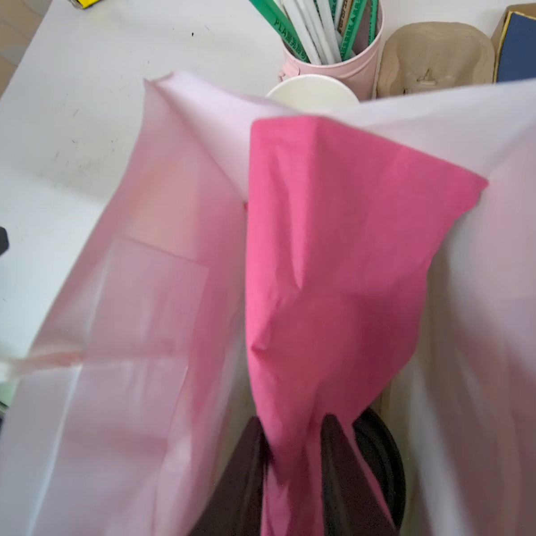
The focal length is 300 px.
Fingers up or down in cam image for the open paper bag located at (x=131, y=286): up
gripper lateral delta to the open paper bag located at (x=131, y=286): left 53mm
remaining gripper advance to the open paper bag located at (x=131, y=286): 22mm
